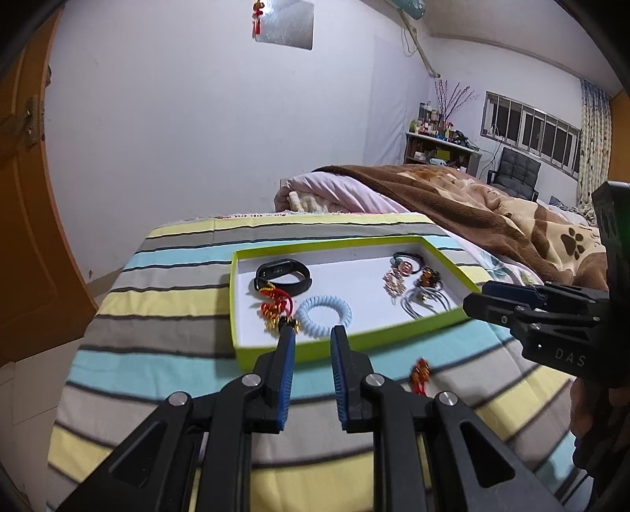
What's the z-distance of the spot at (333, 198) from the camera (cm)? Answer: 66.8
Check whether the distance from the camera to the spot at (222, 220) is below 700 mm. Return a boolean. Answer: true
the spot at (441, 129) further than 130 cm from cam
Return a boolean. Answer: true
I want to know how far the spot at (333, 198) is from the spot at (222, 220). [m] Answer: 0.352
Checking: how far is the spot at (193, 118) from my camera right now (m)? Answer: 0.906
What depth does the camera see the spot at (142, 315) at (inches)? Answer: 8.9
